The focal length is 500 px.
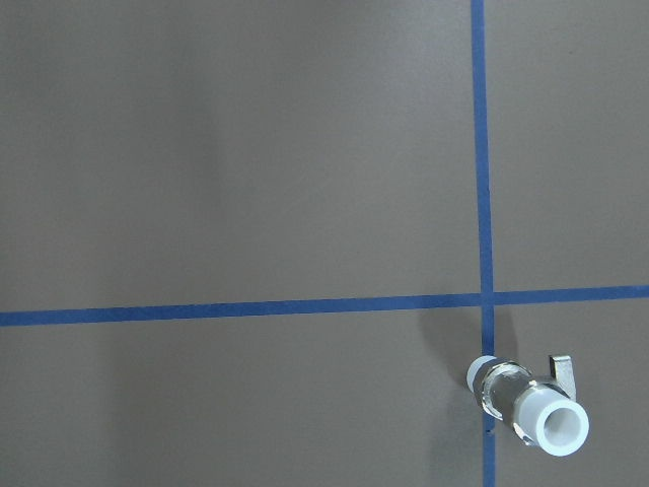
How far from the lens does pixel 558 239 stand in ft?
1.273

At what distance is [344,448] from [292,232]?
0.551 ft

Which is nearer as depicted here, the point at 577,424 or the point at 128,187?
the point at 577,424

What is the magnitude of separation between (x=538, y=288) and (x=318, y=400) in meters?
0.190

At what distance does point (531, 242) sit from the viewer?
387mm

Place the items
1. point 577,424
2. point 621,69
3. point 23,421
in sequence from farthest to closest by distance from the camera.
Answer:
point 621,69, point 23,421, point 577,424

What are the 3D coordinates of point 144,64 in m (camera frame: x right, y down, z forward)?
(-0.166, -0.137, 0.373)

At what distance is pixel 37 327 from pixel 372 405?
0.834 ft

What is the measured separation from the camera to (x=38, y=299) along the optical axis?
0.360 meters

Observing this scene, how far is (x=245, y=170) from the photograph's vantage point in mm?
377

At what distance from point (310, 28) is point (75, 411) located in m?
0.337

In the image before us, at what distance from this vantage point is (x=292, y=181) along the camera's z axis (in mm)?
380

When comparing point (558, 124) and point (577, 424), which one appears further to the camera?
point (558, 124)

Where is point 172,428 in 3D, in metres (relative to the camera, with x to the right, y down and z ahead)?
(-0.140, 0.135, 0.362)

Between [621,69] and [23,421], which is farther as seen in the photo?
[621,69]

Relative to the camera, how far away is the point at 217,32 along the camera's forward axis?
0.381 metres

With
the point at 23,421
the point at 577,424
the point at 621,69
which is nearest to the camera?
the point at 577,424

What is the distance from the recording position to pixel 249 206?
37.5 cm

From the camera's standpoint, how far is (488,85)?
1.282ft

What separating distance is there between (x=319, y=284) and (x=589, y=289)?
21.2cm

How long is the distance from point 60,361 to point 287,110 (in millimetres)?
251

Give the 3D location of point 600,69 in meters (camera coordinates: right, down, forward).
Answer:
(0.190, -0.141, 0.395)

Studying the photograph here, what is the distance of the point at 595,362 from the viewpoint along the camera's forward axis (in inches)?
15.19
